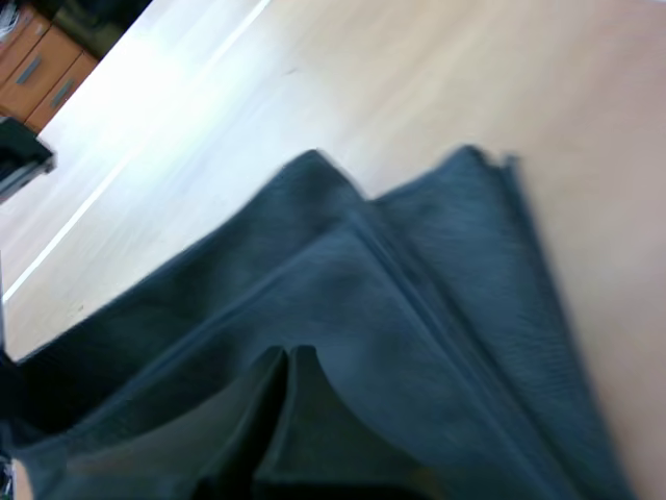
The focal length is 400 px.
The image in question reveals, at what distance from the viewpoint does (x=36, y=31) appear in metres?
1.658

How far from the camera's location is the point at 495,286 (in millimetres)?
147

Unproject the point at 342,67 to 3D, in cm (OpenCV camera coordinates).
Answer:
(0.3, -11.9, 25.7)

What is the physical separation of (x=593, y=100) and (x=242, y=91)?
0.232 meters

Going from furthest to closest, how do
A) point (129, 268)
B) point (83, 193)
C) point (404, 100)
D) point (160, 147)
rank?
point (83, 193)
point (160, 147)
point (129, 268)
point (404, 100)

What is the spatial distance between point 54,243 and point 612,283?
1.386 ft

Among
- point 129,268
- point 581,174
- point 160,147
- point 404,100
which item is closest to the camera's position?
point 581,174

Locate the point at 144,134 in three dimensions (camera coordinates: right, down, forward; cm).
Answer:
(-17.2, -10.6, 35.7)

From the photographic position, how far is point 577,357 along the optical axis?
139 mm

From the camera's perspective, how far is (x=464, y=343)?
14.2 cm

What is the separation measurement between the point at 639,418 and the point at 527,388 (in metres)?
0.035

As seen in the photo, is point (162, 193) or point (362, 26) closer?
point (362, 26)

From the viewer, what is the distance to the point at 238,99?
303 mm

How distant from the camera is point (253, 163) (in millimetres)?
267

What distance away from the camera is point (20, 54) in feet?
5.475

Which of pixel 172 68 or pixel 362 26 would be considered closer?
pixel 362 26

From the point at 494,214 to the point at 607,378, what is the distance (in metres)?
0.074

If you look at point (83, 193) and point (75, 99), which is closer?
point (83, 193)

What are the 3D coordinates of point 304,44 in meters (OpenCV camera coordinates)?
(-0.024, -0.150, 0.287)

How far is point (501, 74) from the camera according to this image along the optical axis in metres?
0.197

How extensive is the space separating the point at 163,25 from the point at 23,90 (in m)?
1.839

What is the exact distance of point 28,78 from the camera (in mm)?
1733
